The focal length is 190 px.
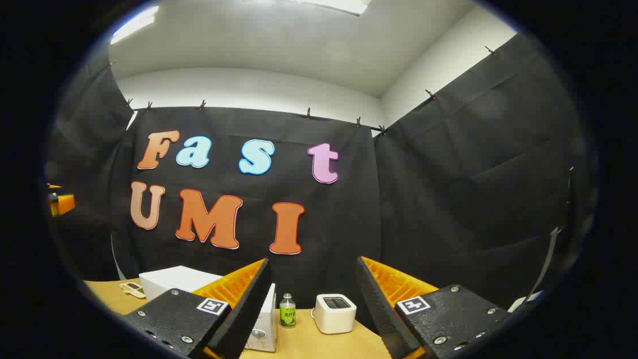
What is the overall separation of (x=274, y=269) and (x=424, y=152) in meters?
1.072

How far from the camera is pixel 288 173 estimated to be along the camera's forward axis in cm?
98.5

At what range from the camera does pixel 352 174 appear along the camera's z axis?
3.585ft

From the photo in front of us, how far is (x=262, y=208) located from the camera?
883 mm

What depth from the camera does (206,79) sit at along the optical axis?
156.3cm

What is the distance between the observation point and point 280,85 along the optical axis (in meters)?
1.860

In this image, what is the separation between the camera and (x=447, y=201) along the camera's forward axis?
69.2 cm

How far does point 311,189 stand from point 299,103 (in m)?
1.369

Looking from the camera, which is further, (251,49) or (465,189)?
(251,49)

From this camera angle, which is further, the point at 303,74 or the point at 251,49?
the point at 303,74

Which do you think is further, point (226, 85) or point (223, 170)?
point (226, 85)

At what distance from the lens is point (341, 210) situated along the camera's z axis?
99.0 cm

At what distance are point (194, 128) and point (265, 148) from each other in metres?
0.534

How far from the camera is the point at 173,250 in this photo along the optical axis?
669 mm

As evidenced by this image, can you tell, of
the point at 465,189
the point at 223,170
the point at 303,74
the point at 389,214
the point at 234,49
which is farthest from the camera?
the point at 303,74

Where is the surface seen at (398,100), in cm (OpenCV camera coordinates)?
(96.2, -106.1, 183.5)

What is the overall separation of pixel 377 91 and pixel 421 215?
212.6 cm

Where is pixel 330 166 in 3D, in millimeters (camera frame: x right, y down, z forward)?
(68, -84, 1070)

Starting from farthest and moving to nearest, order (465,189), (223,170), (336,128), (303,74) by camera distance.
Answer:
1. (303,74)
2. (336,128)
3. (223,170)
4. (465,189)

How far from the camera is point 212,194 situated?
0.831 metres

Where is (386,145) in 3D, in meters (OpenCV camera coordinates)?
(0.476, -0.272, 1.205)

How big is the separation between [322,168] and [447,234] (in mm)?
786

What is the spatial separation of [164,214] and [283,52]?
2168mm
